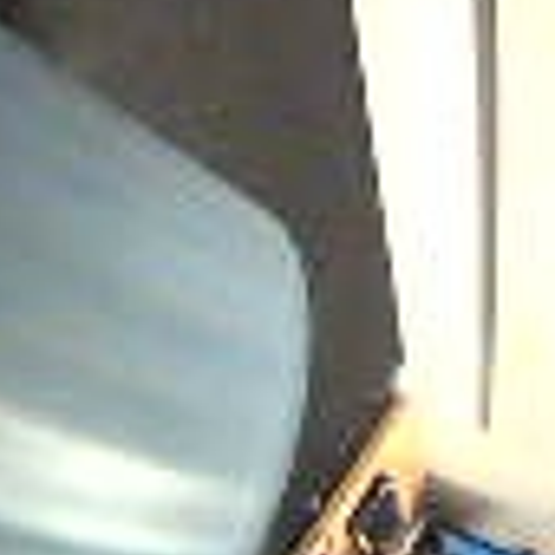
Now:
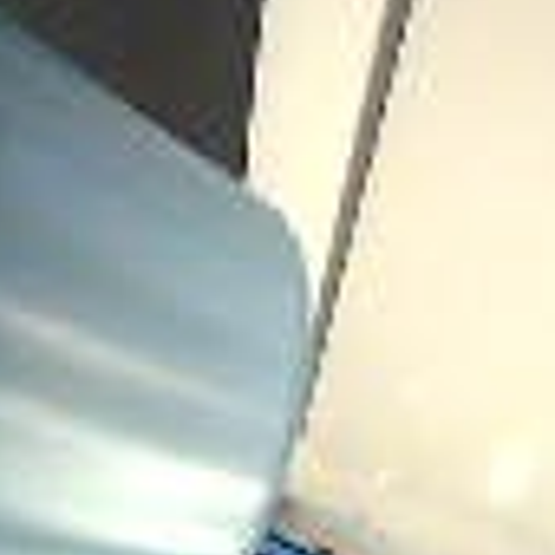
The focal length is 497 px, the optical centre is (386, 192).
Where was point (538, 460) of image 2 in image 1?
out of view
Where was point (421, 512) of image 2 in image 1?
out of view
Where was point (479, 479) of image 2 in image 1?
out of view
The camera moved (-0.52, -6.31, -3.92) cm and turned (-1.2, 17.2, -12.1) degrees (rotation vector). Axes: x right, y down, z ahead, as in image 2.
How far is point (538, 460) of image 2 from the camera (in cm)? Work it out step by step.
In image 1: out of view, so can't triangulate
Depth ≈ 77.6 cm
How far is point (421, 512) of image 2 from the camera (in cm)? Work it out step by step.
In image 1: out of view, so can't triangulate
Depth ≈ 100.5 cm
